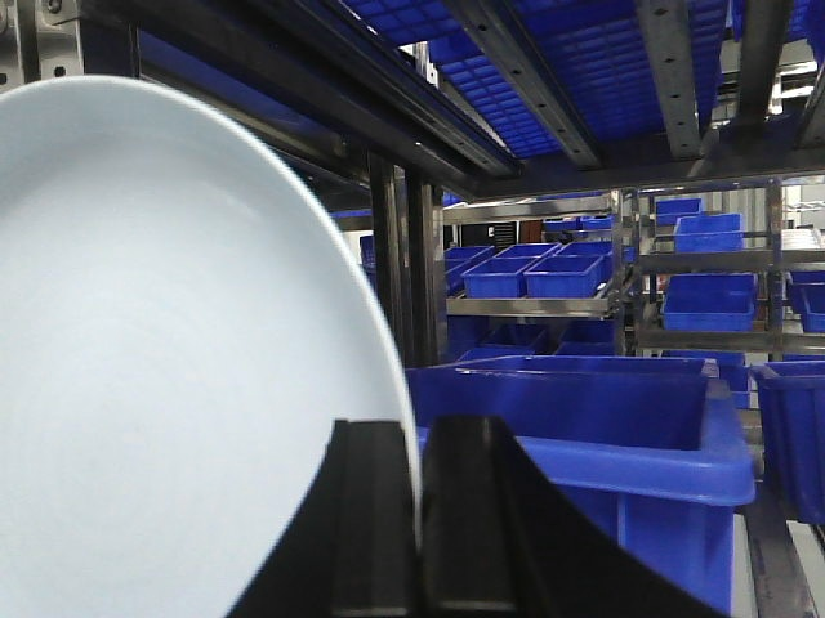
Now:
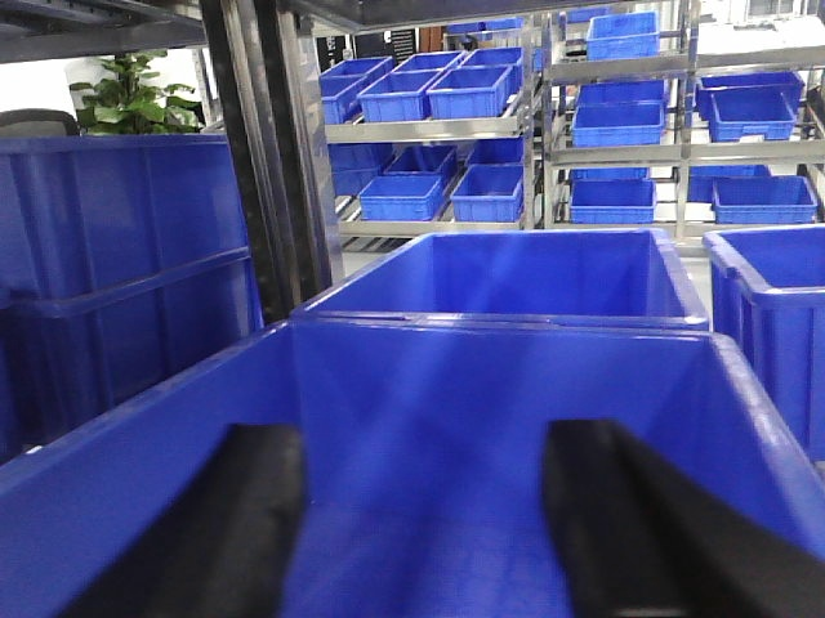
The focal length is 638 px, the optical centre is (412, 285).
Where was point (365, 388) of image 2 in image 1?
hidden
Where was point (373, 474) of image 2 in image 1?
hidden
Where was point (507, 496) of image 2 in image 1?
hidden
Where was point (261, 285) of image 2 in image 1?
hidden
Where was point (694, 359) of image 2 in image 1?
[699, 395]
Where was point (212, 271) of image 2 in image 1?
hidden
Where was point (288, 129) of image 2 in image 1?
[418, 261]
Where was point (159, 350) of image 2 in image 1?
hidden
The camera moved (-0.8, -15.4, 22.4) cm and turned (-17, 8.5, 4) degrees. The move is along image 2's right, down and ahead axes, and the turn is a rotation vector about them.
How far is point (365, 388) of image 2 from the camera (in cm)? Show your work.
Same point in image 1: hidden, so can't triangulate
Depth by eye ≈ 52.3 cm
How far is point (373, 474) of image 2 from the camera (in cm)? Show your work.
Same point in image 1: hidden, so can't triangulate
Depth by eye ≈ 53.3 cm
